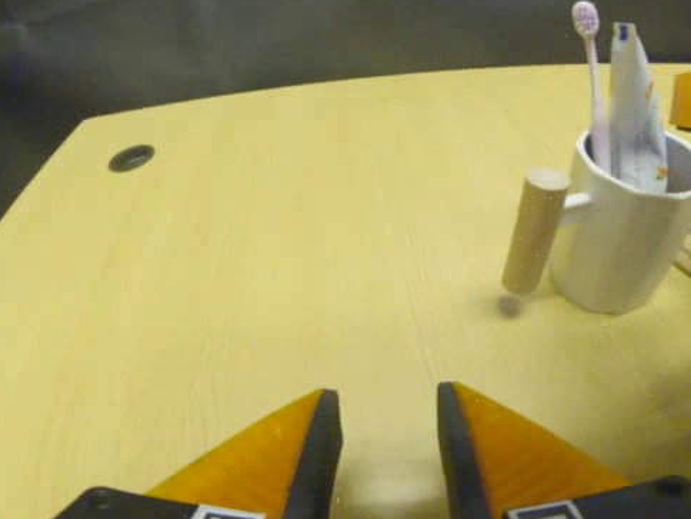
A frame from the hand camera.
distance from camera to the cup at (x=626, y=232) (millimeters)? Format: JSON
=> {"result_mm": 214}
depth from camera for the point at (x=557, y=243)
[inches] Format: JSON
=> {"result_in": 10.5}
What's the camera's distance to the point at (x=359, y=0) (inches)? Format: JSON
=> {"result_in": 21.3}
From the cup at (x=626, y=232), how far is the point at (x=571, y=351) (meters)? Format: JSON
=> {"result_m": 0.089}
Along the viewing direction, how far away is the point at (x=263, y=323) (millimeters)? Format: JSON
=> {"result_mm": 292}
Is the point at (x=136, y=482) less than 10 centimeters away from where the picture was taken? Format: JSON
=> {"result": false}
